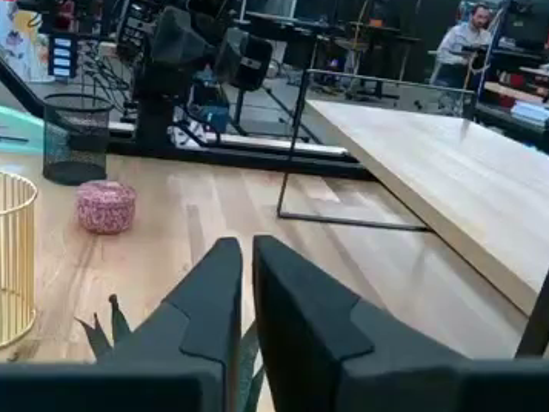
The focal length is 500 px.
The point at (452, 406) lies at roughly 3.8 centimetres from the camera.
In camera coordinates, the point at (399, 246) has a depth of 61.6 centimetres.
Relative to the camera, the point at (532, 248) sits at a depth of 27.2 centimetres.
The camera sees the point at (415, 266) at a depth of 57.6 centimetres.
